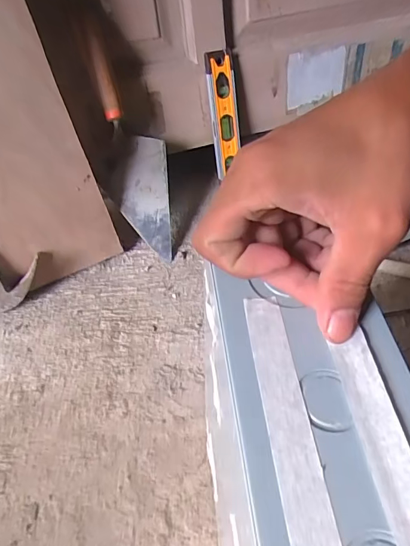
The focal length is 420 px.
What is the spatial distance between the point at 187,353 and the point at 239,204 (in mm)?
383

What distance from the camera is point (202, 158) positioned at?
0.718 meters

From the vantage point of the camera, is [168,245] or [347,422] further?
[168,245]

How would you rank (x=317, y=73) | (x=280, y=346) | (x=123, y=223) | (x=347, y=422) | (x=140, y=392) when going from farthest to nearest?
(x=317, y=73) > (x=123, y=223) > (x=140, y=392) > (x=280, y=346) > (x=347, y=422)

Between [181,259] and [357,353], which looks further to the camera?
[181,259]

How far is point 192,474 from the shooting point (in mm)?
444

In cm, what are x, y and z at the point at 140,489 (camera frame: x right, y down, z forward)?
(-6.6, 22.1, 43.3)

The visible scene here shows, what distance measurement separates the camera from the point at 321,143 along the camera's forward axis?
170mm

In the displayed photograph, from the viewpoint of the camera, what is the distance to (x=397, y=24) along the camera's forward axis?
693 millimetres

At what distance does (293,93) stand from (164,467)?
0.591 metres

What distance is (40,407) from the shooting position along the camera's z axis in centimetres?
48.7

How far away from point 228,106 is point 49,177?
298 millimetres

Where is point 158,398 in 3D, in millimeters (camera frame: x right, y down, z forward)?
(-55, 147, 497)

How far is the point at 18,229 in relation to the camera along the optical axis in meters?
0.550

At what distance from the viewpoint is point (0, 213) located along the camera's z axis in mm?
531

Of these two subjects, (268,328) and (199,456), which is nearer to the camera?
(268,328)

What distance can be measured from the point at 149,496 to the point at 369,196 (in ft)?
1.265

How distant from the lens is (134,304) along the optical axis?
58.4 cm

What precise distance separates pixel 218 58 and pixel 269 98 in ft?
0.361

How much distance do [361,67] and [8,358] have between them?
69.4cm

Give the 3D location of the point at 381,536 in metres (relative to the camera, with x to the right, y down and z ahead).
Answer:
(0.061, 0.091, 0.147)

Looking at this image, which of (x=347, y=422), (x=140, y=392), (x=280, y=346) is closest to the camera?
(x=347, y=422)

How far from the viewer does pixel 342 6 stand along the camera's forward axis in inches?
25.87
